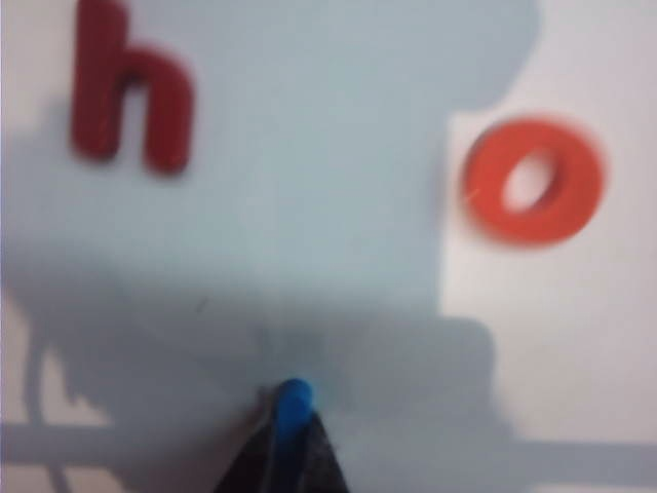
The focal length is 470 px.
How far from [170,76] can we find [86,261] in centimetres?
3.9

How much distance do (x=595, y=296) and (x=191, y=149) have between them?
0.08 meters

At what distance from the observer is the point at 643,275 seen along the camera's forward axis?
0.09 meters

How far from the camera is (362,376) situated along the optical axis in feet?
0.31

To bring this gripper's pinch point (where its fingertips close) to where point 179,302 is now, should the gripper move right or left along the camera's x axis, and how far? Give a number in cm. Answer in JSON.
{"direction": "left", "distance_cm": 2.1}

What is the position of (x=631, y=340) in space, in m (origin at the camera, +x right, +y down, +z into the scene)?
(0.057, 0.018, 0.090)

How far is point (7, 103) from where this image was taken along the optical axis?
8.4 centimetres

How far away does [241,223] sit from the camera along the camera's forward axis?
8.7 centimetres

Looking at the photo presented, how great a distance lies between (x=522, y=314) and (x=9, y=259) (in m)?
0.10

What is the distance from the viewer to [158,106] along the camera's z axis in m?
0.08

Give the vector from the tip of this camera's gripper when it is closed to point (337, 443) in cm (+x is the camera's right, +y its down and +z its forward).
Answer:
(1.0, 0.4, 0.2)

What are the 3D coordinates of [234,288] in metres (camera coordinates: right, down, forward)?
(-0.019, 0.008, 0.090)

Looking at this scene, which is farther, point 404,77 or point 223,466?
point 223,466

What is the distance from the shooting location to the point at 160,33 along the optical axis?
79 millimetres

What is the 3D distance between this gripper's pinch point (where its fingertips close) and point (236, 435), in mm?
12

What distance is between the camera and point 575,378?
0.302 ft

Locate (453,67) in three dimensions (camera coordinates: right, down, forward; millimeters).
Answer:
(20, -30, 79)

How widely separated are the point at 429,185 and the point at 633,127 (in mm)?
35

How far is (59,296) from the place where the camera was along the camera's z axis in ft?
0.30

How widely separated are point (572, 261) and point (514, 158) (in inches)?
0.89

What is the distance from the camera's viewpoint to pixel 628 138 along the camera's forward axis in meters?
0.08

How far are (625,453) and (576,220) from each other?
0.170 feet
